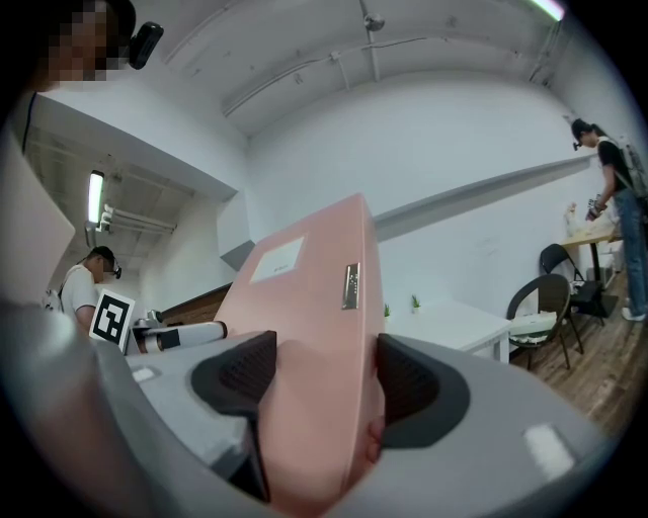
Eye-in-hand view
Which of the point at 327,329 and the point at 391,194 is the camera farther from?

the point at 391,194

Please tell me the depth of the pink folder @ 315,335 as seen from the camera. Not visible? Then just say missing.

~92 millimeters

